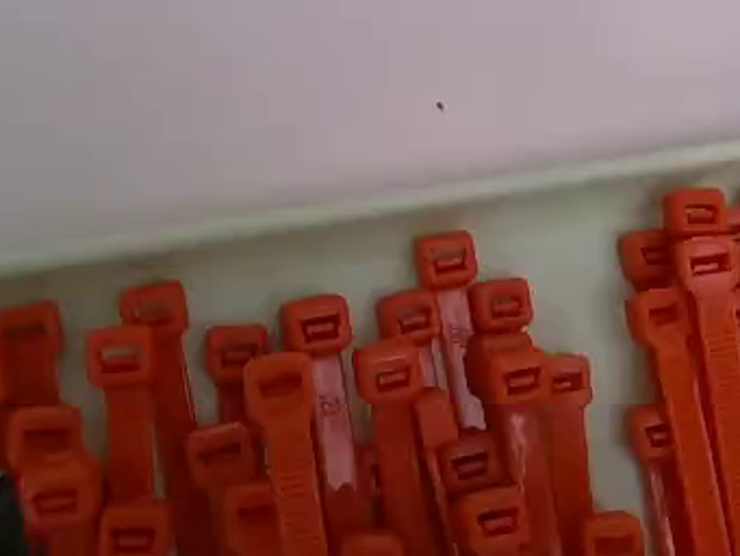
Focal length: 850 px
- teleop check: sideways distance from claw to the tray @ (543, 226)? Round it.
- 2 cm right
- Along the approach axis only, how far from the fingertips to the tray @ (543, 226)? Round it.
- 6 cm
